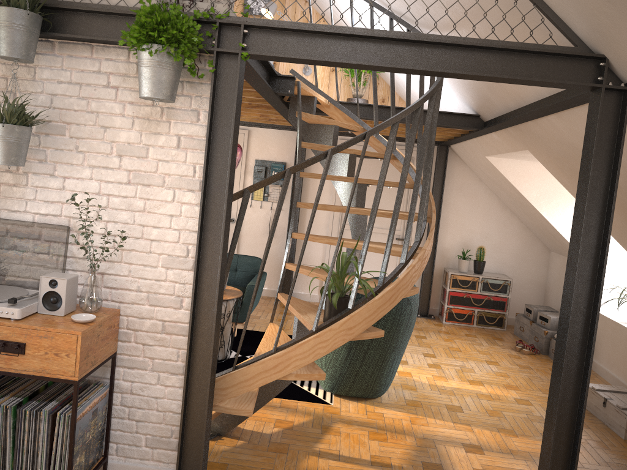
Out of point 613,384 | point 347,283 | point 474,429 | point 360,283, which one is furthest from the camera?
point 613,384

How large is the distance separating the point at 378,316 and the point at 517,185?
364 cm

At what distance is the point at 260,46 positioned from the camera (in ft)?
9.05

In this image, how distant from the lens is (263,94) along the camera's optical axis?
4.13 m

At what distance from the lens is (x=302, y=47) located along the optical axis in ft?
9.01

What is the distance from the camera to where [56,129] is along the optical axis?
9.47 feet

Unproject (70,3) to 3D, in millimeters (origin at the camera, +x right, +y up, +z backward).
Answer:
(-1257, 1078, -2801)

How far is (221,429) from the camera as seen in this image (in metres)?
3.59

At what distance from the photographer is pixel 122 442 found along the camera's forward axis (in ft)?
9.76

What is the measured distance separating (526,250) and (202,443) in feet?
19.1

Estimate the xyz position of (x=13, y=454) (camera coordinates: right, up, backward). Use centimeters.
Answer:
(-142, -115, -256)

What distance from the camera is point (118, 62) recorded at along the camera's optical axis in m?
2.85

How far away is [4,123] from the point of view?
2632 mm

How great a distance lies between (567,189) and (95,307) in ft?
12.7

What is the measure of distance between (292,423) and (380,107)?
9.58 feet

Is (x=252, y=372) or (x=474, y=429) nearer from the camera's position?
(x=252, y=372)

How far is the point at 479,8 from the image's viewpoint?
3.30 metres

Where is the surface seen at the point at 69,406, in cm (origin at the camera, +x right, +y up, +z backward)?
(-117, -93, -260)

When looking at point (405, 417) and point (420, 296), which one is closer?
point (405, 417)

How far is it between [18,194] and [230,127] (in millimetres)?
1222

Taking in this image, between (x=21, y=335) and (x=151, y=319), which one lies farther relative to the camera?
(x=151, y=319)

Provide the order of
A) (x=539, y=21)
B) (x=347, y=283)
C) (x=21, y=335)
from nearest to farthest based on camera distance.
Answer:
(x=21, y=335) → (x=539, y=21) → (x=347, y=283)

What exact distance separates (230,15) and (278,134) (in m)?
4.74
